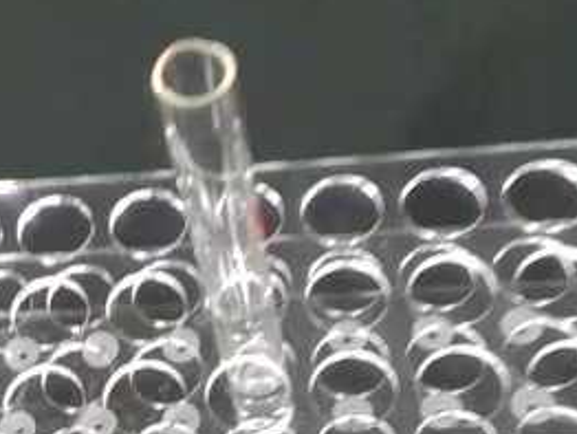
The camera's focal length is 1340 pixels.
Compute the depth of the test tube in camera coordinates.
approximately 262 millimetres
gripper aperture needed for the test tube?
approximately 16 millimetres
